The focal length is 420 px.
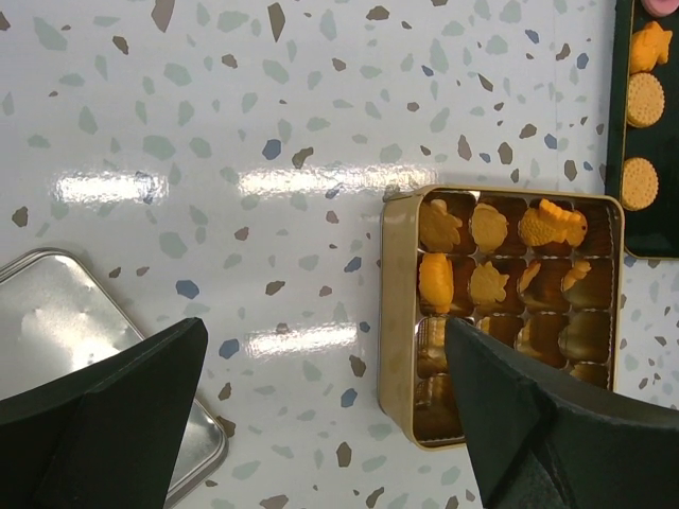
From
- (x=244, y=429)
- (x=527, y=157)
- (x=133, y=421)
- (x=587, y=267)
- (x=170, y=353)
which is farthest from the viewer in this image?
(x=527, y=157)

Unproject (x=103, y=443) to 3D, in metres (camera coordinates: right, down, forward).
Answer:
(-0.050, 0.038, 0.084)

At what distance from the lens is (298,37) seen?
295 millimetres

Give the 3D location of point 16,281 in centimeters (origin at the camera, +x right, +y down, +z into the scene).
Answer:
(-20.4, 1.5, 25.2)

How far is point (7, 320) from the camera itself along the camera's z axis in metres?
0.252

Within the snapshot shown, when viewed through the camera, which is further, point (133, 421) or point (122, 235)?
point (122, 235)

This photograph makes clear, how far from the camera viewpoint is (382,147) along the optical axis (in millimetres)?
317

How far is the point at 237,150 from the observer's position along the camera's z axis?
287 mm

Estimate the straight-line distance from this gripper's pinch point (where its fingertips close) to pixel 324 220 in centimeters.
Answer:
16.8

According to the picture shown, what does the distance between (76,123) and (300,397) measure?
0.238m

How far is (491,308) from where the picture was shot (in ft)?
1.012

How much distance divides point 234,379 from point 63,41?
0.799ft

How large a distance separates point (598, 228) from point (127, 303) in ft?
1.164

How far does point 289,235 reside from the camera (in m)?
0.300

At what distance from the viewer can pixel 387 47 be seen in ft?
1.032

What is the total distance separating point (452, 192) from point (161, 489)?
24.0 centimetres

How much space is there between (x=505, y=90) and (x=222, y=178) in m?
0.244

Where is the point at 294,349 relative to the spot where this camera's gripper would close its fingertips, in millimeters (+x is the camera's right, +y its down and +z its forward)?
(-30, 43, 157)

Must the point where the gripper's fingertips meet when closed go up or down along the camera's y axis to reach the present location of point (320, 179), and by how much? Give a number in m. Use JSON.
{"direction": "up", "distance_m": 0.082}

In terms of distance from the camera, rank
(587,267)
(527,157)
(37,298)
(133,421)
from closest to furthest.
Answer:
(133,421)
(37,298)
(587,267)
(527,157)

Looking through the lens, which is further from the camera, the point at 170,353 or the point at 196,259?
the point at 196,259

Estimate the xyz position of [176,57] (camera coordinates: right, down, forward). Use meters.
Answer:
(-0.113, -0.133, 0.272)

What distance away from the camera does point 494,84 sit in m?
0.343

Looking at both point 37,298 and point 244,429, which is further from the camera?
point 244,429

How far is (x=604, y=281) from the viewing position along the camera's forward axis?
1.061 feet

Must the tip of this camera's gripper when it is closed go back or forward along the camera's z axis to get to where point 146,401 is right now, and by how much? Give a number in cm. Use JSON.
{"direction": "back", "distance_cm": 4.5}

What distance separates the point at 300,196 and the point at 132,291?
131 millimetres
